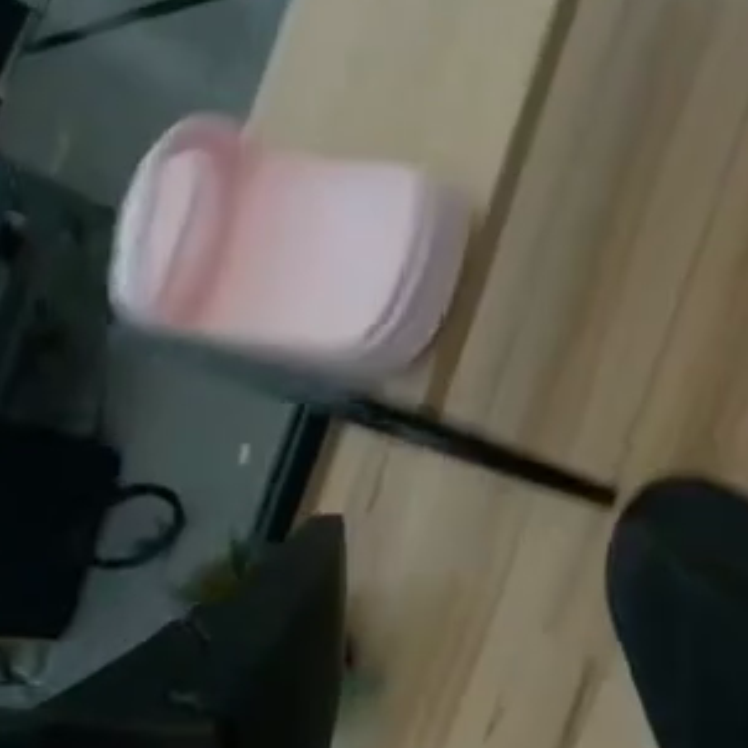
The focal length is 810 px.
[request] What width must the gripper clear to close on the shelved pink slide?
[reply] Approximately 9.2 centimetres
